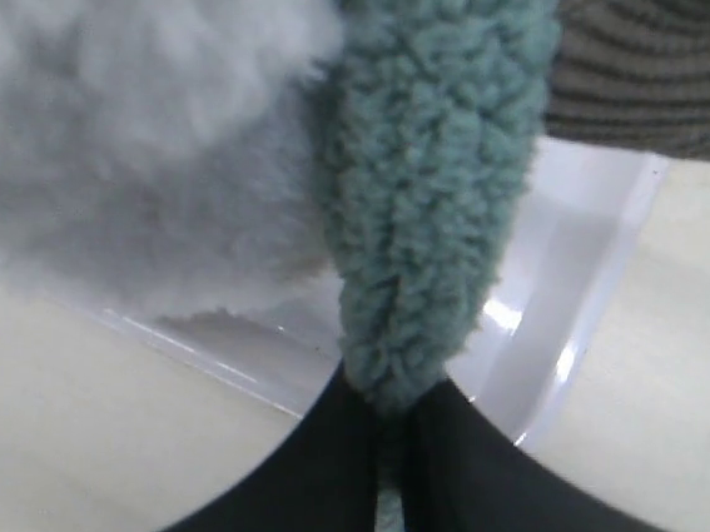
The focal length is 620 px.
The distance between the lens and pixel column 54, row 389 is 191 mm.
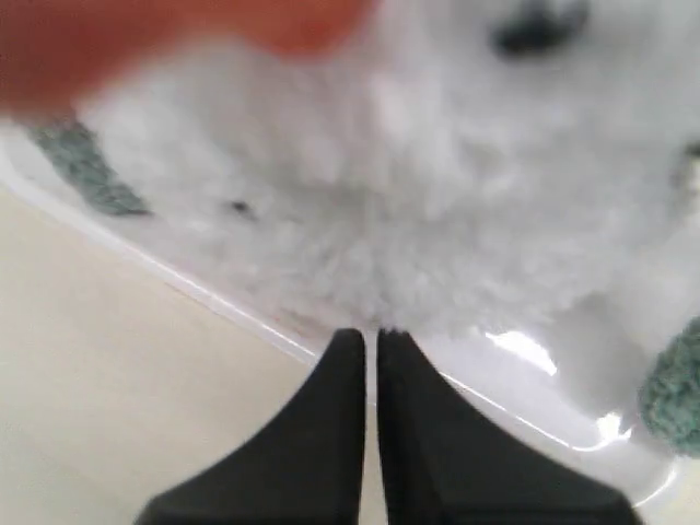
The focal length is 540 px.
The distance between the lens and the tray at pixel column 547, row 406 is 184 mm.
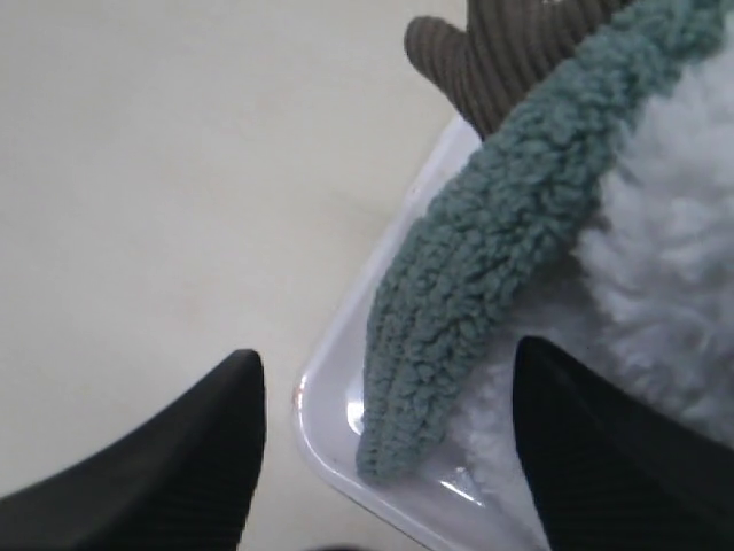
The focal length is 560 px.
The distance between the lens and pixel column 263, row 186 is 292 mm.
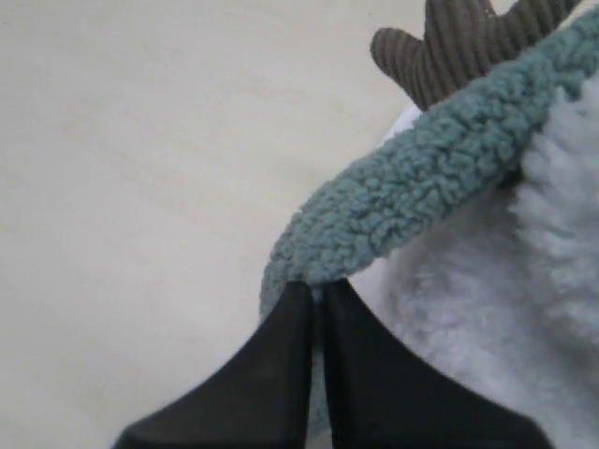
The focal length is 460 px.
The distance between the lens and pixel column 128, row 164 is 298 mm.
